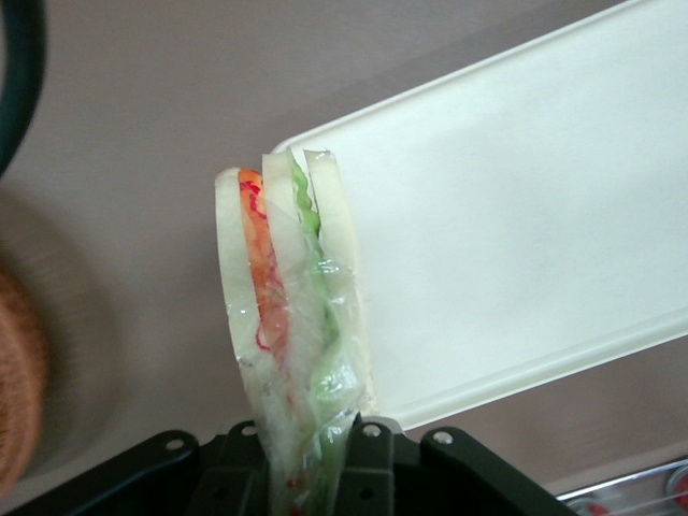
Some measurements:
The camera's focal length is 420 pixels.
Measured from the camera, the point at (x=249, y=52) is 29.5 centimetres away.
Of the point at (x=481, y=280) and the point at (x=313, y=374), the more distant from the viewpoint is the point at (x=481, y=280).
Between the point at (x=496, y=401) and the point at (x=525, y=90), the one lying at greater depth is the point at (x=496, y=401).
